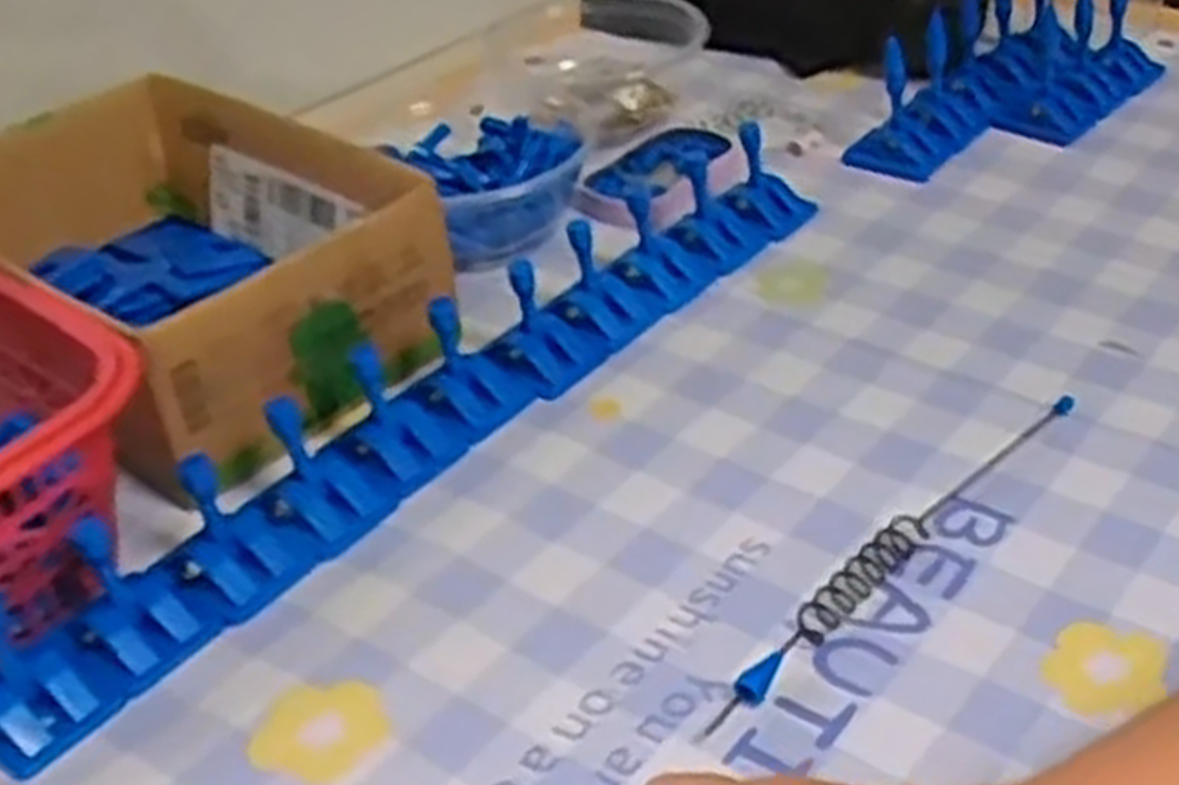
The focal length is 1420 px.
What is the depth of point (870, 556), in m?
0.45
